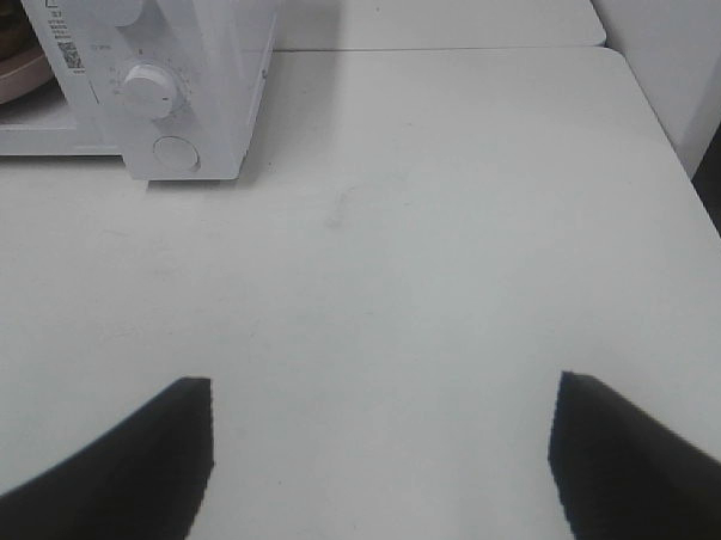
[request] Before grasping the round button seen at (150,90), what lateral and vertical alignment move is needed? Reply in plain English.
[reply] The gripper is lined up with the round button seen at (150,90) once it moves 16.1 cm to the left and 3.4 cm up.
[request] How far must you still advance to be level with the round button seen at (150,90)? Reply in plain English.
[reply] The axial distance from the jaws to the round button seen at (150,90) is 35.5 cm.
